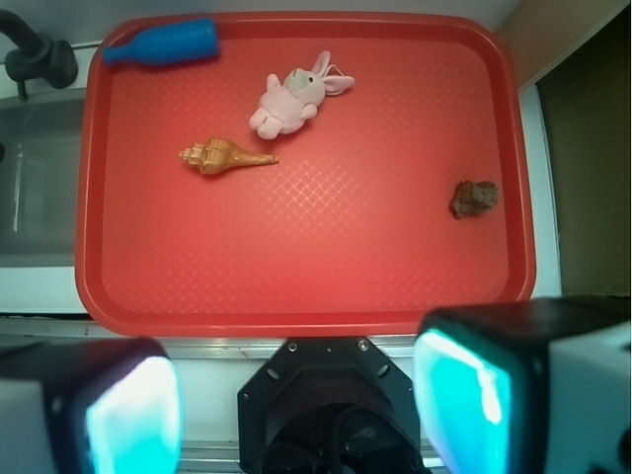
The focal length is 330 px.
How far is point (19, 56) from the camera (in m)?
0.273
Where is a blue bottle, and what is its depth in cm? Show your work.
Position in the image: (163, 42)
Endpoints: (157, 26), (163, 64)
Size in pixels = √((163 - 157)² + (64 - 26)²) = 38 px
Real size ≈ 3.4 cm
Depth = focal length · real size / size in pixels = 330 · 3.4 / 38 = 29.5 cm
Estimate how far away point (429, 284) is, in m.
0.293
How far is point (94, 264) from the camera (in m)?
0.284
